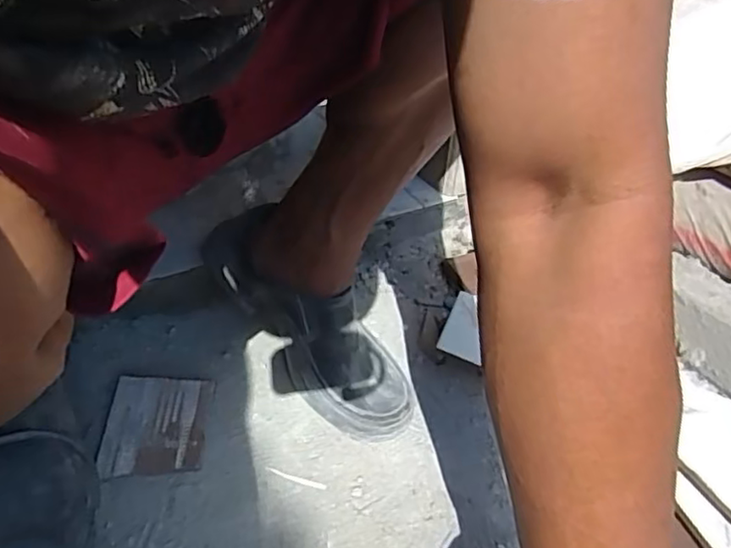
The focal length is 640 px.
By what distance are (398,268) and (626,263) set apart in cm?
55.4

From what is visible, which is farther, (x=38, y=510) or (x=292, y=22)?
(x=38, y=510)

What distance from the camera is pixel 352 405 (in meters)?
0.611

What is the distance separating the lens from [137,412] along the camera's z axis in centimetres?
60.1

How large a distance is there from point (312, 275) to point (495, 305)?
311 millimetres

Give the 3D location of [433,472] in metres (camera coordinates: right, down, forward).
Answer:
(0.064, 0.186, 0.617)

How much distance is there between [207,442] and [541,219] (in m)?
0.431

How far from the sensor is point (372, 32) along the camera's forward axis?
0.450 metres

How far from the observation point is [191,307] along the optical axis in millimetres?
718

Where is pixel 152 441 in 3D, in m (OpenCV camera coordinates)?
(-0.194, 0.151, 0.584)

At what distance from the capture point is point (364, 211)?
58.6 centimetres

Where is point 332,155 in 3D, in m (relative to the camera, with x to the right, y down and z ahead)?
(-0.030, -0.108, 0.572)

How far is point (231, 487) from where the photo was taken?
57.5cm

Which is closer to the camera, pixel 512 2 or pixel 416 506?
pixel 512 2

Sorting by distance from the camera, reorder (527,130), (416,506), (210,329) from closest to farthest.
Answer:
(527,130) < (416,506) < (210,329)

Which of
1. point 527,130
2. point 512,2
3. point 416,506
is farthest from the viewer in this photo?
point 416,506

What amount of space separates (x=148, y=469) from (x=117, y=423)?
5.7cm

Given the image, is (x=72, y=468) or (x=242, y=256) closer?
(x=72, y=468)

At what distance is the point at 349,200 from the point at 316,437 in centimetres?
23.0

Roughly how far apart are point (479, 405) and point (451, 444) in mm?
59

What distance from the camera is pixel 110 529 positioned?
0.535 metres

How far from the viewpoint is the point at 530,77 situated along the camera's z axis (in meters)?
0.231

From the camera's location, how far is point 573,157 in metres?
0.247
